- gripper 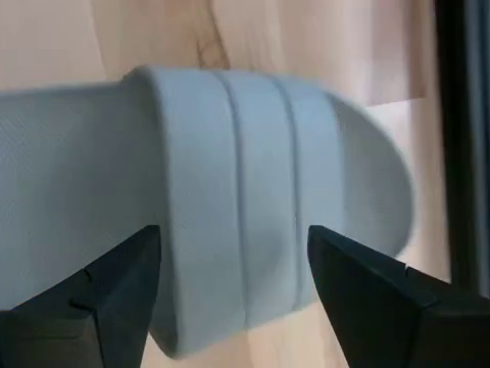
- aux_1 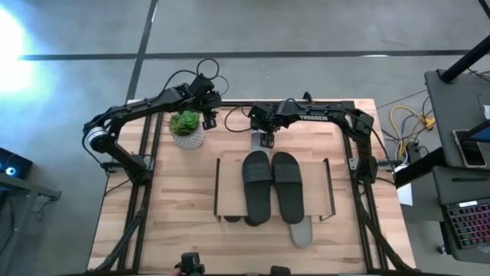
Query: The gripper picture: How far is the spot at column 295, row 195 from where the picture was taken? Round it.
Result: About 12 cm
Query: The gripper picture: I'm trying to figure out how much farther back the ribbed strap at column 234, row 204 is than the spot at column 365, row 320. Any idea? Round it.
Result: About 3 cm
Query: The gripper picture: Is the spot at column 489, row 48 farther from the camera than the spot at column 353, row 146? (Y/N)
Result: Y
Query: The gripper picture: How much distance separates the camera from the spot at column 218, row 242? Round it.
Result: About 11 cm
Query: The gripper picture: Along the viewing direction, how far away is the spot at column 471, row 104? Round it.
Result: About 20 cm
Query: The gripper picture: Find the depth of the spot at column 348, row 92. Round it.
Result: About 19 cm
